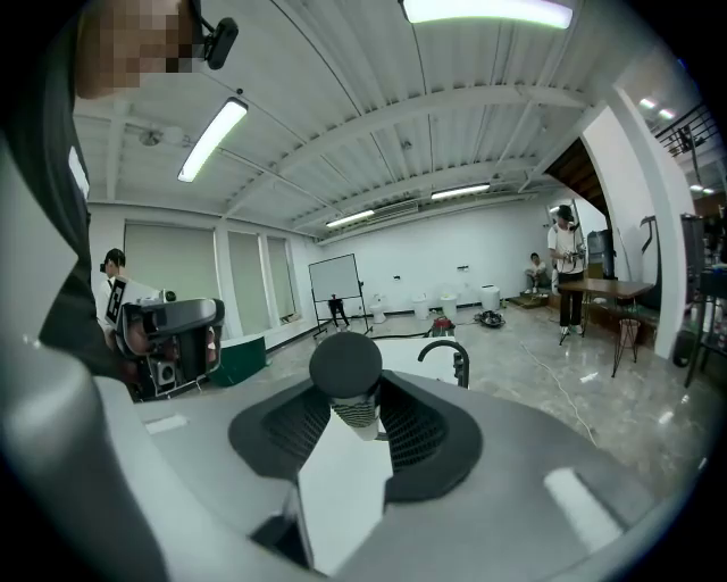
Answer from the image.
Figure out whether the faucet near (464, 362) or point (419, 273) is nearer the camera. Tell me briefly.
The faucet near (464, 362), I think.
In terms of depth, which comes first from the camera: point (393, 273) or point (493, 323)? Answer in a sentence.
Pretty sure it's point (493, 323).
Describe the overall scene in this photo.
A wide fisheye view shows a large, bright room with white walls, a beamed white ceiling and a shiny grey floor. Several people are around the room, with a wooden table on the right and white fixtures along the far wall. A grey device with a black textured part fills the foreground, and a person with a blurred face stands close by on the left.
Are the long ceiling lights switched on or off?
Switched on
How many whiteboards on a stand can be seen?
One
